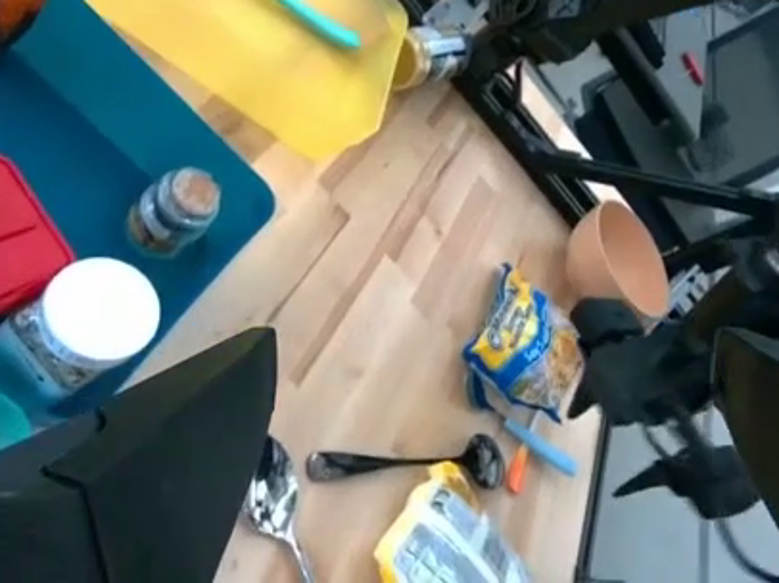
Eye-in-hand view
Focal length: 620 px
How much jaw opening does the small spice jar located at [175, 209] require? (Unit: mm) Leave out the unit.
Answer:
40
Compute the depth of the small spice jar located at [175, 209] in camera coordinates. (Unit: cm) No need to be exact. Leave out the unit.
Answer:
36
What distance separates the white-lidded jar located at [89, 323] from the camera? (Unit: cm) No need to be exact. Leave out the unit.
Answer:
25
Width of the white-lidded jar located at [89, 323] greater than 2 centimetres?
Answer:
yes
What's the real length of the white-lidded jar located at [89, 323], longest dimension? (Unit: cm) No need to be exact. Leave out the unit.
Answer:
7
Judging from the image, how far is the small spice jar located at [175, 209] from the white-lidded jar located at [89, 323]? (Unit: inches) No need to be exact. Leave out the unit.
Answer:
5
